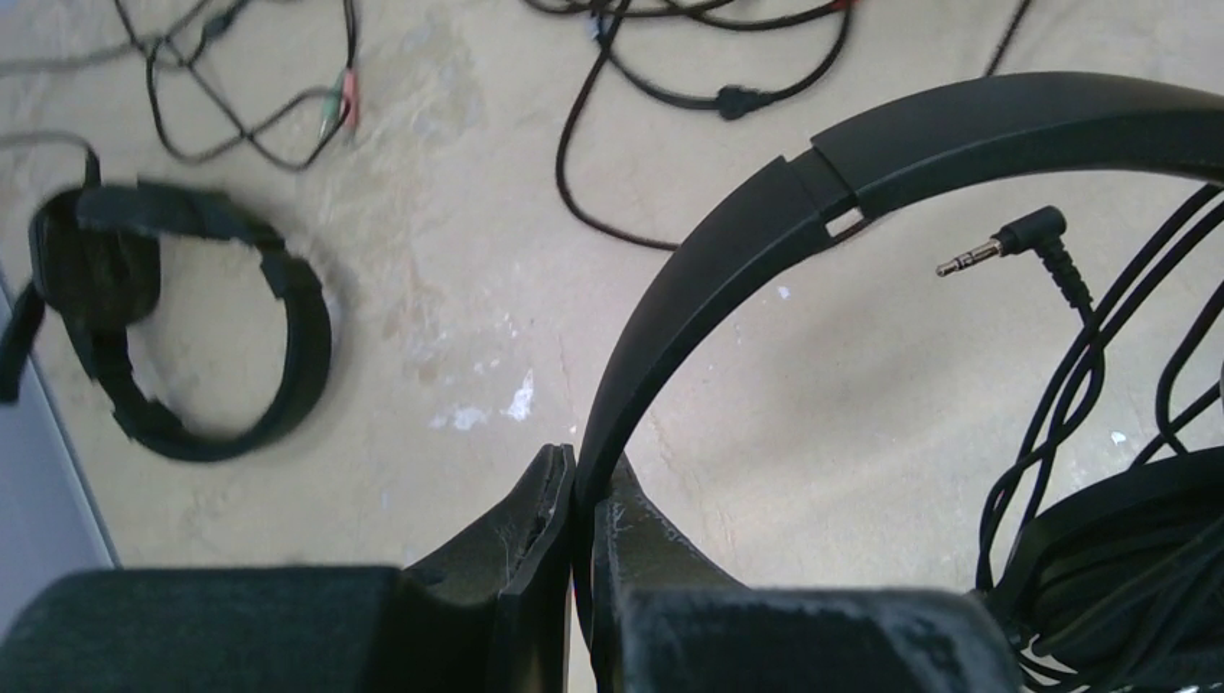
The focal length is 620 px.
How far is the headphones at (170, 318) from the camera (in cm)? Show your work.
True size: about 17.3 cm
Edge pixels: (34, 275), (328, 368)
Size in pixels = sqrt((328 - 34)^2 + (368 - 275)^2) = 308 px
Depth = focal length * true size / size in pixels = 620 * 17.3 / 308 = 34.8 cm
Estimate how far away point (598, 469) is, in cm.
10.0
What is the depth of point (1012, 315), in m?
0.293
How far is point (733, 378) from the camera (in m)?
0.326
